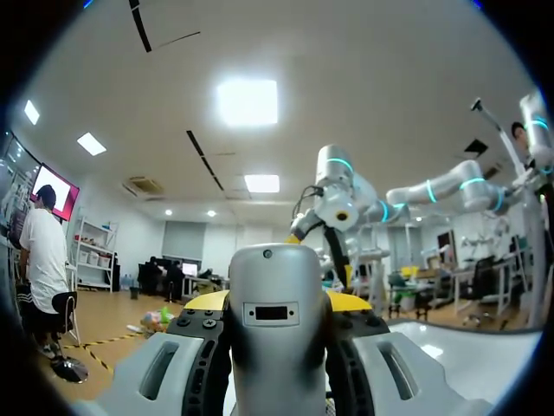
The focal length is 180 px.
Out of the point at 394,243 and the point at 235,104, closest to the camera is the point at 235,104.
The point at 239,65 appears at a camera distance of 1.25 metres.
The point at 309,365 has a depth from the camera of 0.07 metres.
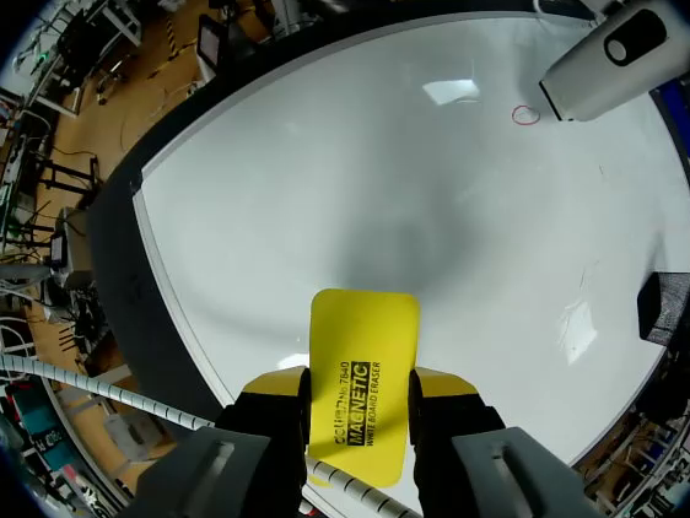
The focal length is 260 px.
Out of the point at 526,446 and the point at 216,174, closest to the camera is the point at 526,446.
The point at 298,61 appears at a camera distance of 0.19 metres.
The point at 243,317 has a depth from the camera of 0.19 metres.
